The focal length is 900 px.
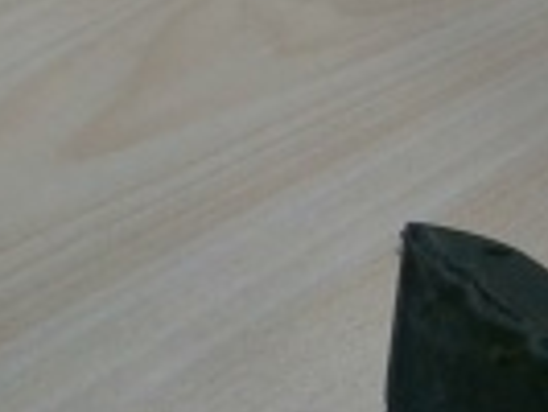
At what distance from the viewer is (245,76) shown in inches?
7.82

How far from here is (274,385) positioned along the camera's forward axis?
0.485 feet

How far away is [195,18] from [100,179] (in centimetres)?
5.7

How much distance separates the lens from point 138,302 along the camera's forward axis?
0.154 metres

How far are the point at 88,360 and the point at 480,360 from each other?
7.5cm

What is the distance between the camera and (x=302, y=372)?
150 mm

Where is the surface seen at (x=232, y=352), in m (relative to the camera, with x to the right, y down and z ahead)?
(-0.007, 0.024, 0.151)

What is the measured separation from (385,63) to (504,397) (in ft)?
0.429

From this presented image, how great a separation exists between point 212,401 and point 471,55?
10.7 centimetres

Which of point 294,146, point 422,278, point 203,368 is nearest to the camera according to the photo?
point 422,278

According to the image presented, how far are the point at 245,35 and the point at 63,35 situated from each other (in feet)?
0.136

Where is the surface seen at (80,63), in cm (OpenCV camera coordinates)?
(-4.3, -3.2, 19.5)

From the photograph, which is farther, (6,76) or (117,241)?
(6,76)

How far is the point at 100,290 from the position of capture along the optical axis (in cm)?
15.5

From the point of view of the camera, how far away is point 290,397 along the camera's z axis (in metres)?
0.147

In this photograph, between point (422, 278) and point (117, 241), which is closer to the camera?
point (422, 278)

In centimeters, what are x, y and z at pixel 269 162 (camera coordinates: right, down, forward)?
(-0.1, -0.8, 18.2)

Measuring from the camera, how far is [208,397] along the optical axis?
5.68 inches

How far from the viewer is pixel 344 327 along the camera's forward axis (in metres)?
0.157

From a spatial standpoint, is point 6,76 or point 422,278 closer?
point 422,278

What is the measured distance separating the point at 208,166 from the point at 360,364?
0.050m

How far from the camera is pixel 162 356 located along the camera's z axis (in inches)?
5.82

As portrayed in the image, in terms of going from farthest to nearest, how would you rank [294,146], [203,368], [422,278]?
[294,146], [203,368], [422,278]
